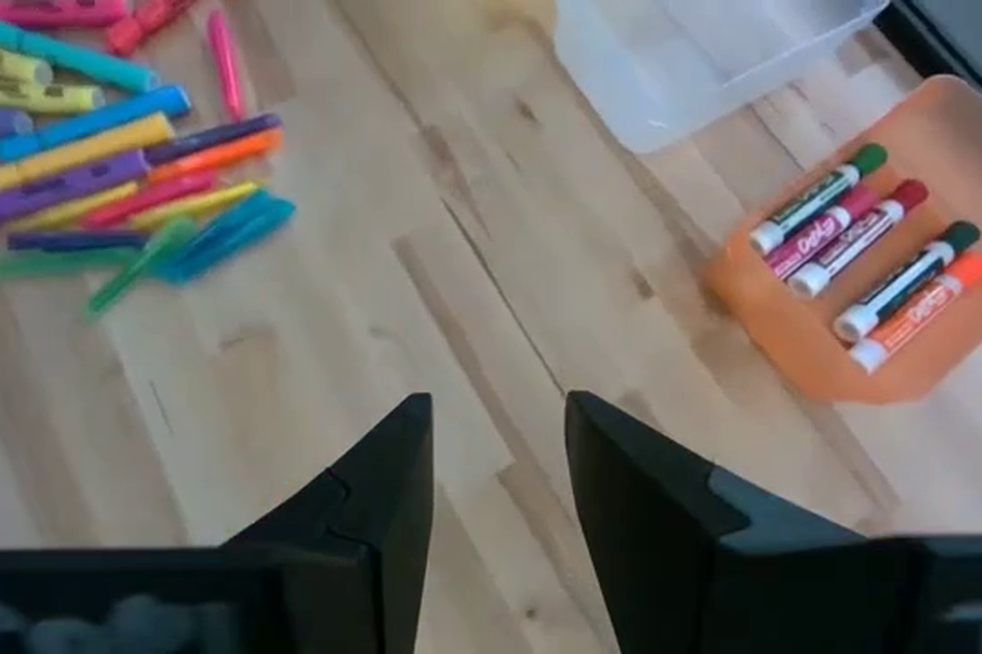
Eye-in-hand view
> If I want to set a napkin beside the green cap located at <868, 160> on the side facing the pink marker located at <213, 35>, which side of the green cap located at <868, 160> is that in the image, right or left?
left
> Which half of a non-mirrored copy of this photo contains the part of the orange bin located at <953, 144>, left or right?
right
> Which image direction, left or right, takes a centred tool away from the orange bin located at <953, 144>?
left
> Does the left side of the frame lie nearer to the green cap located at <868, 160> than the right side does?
no
